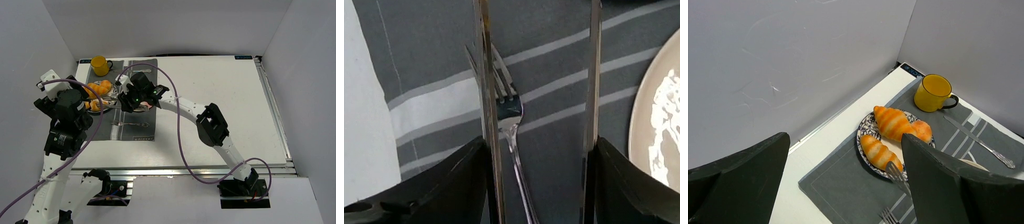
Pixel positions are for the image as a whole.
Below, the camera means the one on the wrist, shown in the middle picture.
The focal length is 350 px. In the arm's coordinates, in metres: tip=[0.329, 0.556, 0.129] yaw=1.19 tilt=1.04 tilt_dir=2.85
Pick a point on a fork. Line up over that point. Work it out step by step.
Fork: pixel (522, 185)
Spot straight below the gripper: (567, 149)
Error right in the image ≈ -0.032 m
Error up in the image ≈ -0.026 m
Image right, in the arm's axes = (cos(yaw), sin(yaw)) = (cos(1.19), sin(1.19)) = (0.372, 0.928)
Image up, in the arm's axes = (-sin(yaw), cos(yaw)) = (-0.928, 0.372)
Move = error right × image right + error up × image up = -0.032 × (0.372, 0.928) + (-0.026) × (-0.928, 0.372) = (0.012, -0.039) m
New position = tip + move = (0.329, 0.556) + (0.012, -0.039) = (0.341, 0.517) m
Distance to move = √(0.012² + (-0.039)²) = 0.041 m
Lined up to begin with (within 0.02 m)? 0.041 ≥ 0.02, so no
